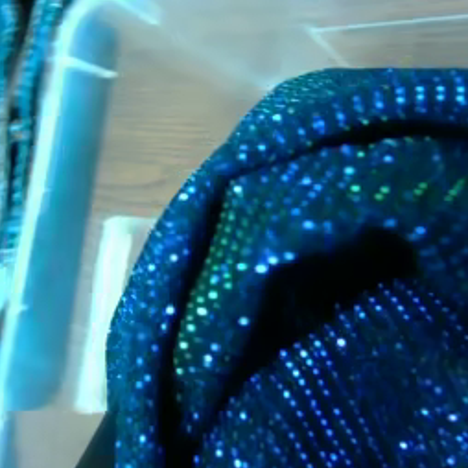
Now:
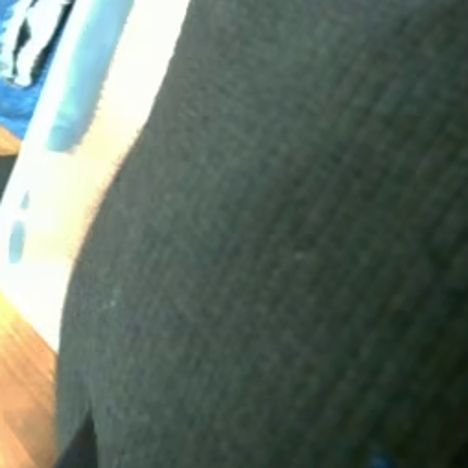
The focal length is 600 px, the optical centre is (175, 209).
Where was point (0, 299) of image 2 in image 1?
out of view
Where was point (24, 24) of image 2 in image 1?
out of view
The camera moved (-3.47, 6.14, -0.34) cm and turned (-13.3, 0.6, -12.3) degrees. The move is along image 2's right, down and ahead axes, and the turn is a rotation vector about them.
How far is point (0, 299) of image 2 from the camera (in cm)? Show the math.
Same point in image 1: out of view, so can't triangulate
Depth ≈ 50.9 cm
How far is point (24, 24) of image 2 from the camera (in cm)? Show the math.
Same point in image 1: out of view, so can't triangulate
Depth ≈ 43.2 cm
